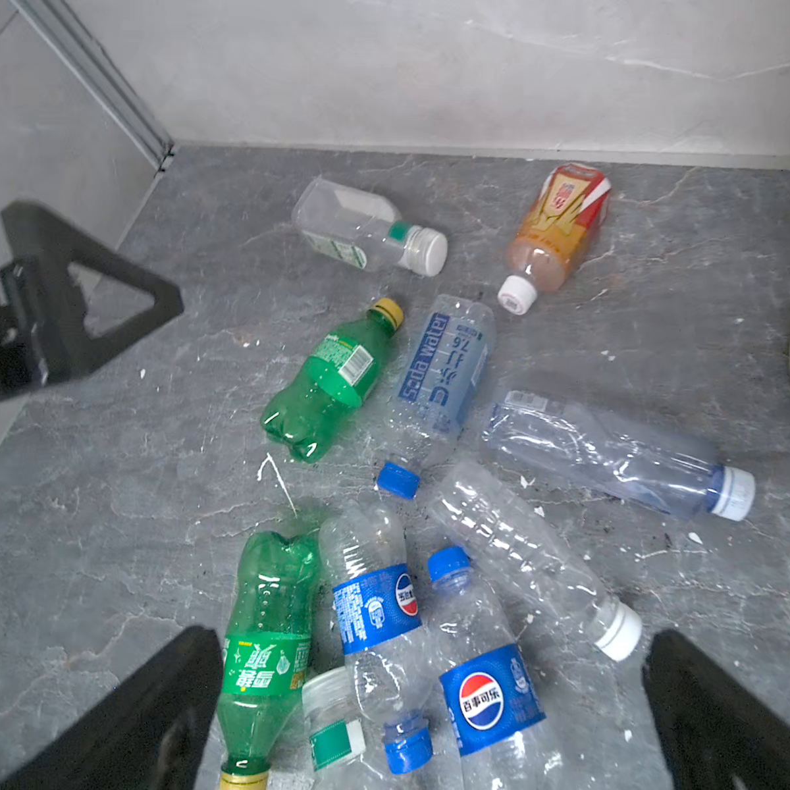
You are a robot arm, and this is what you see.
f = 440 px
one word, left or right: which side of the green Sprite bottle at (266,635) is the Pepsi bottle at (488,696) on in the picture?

Right.

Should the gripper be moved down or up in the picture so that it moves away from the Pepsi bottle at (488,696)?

Up.

